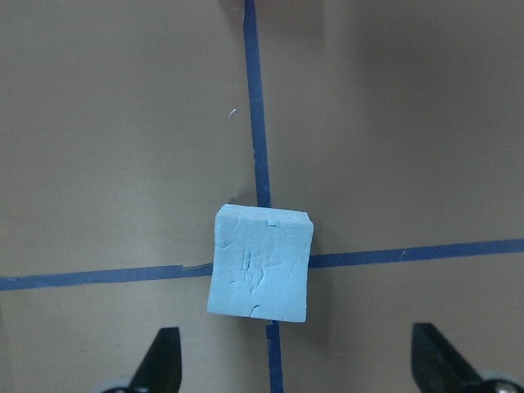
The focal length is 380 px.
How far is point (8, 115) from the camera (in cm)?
27.3
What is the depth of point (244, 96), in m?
0.272
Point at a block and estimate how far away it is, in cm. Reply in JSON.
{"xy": [263, 245], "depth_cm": 21.9}
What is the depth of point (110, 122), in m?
0.274
